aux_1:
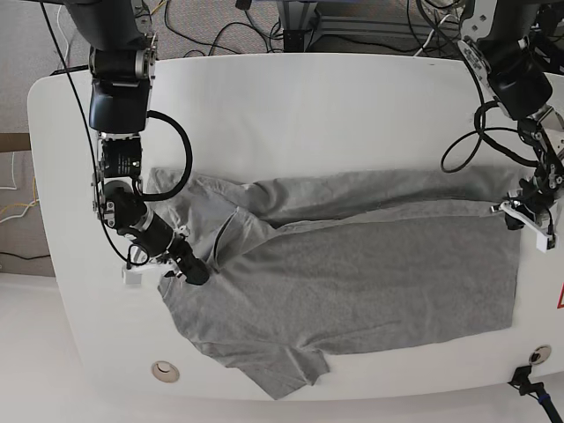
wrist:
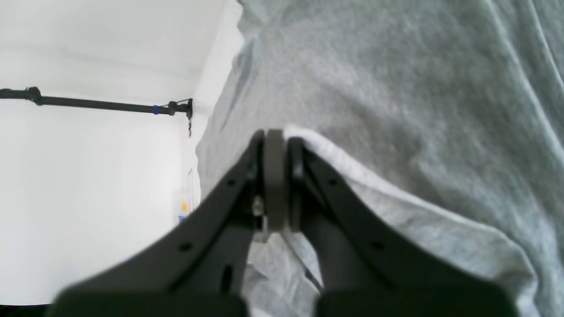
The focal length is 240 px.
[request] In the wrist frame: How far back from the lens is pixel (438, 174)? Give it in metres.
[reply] 0.153 m.
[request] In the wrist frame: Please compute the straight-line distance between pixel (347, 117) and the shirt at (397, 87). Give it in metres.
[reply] 0.052 m.
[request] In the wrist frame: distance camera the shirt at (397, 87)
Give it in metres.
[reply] 0.181 m.
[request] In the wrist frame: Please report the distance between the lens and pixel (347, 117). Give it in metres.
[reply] 0.223 m.
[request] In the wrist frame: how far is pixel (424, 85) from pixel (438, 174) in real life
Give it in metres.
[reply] 0.061 m.
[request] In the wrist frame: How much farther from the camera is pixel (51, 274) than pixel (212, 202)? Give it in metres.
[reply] 0.735 m.
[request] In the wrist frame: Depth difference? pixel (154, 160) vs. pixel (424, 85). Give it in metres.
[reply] 0.792 m.
